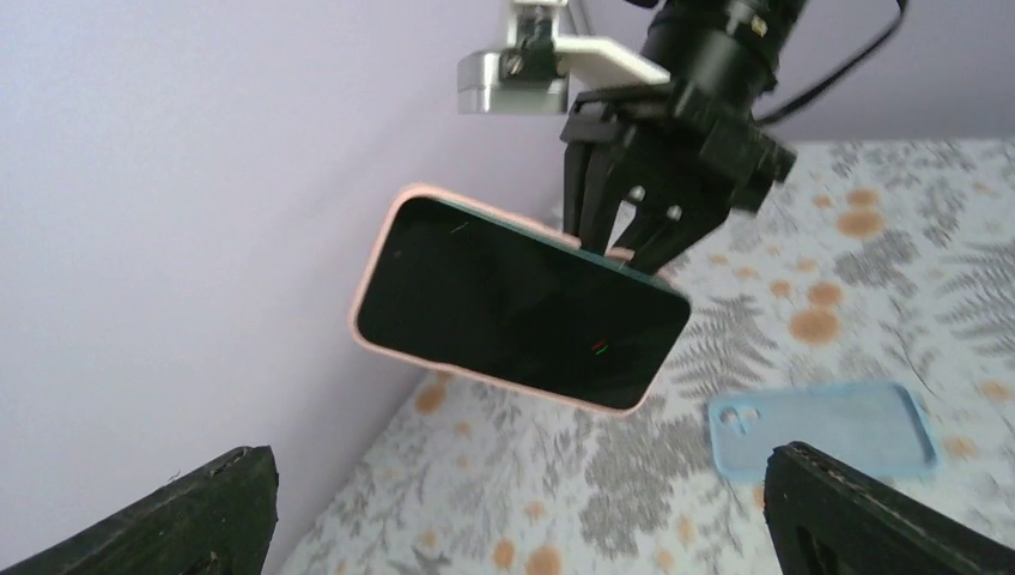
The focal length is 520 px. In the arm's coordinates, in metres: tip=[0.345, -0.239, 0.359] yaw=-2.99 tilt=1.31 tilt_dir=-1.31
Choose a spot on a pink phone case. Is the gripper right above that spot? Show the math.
Pink phone case: at (413, 191)
Going straight down, the gripper lands: below the picture
Offset right in the picture ≈ -0.045 m
Offset up in the picture ≈ 0.128 m
Picture right, in the arm's axes = (cos(yaw), sin(yaw)) = (cos(-2.99), sin(-2.99)) = (-0.989, -0.151)
Picture up, in the arm's axes = (-sin(yaw), cos(yaw)) = (0.151, -0.989)
Move = offset right × picture right + offset up × picture up = -0.045 × (-0.989, -0.151) + 0.128 × (0.151, -0.989) = (0.064, -0.120) m
New position = tip + move = (0.345, -0.239) + (0.064, -0.120) = (0.409, -0.359) m
Length of the move = √(0.064² + (-0.120)²) = 0.136 m
Lined up (within 0.02 m)? 0.136 ≥ 0.02, so no
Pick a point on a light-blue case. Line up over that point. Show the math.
Light-blue case: at (861, 419)
Going straight down, the gripper lands: below the picture
Offset right in the picture ≈ 0.149 m
Offset up in the picture ≈ 0.189 m
Picture right, in the arm's axes = (cos(yaw), sin(yaw)) = (cos(-2.99), sin(-2.99)) = (-0.989, -0.151)
Picture up, in the arm's axes = (-sin(yaw), cos(yaw)) = (0.151, -0.989)
Move = offset right × picture right + offset up × picture up = 0.149 × (-0.989, -0.151) + 0.189 × (0.151, -0.989) = (-0.119, -0.209) m
New position = tip + move = (0.345, -0.239) + (-0.119, -0.209) = (0.226, -0.448) m
Length of the move = √((-0.119)² + (-0.209)²) = 0.241 m
Lined up before moving (within 0.02 m)? 0.241 ≥ 0.02, so no
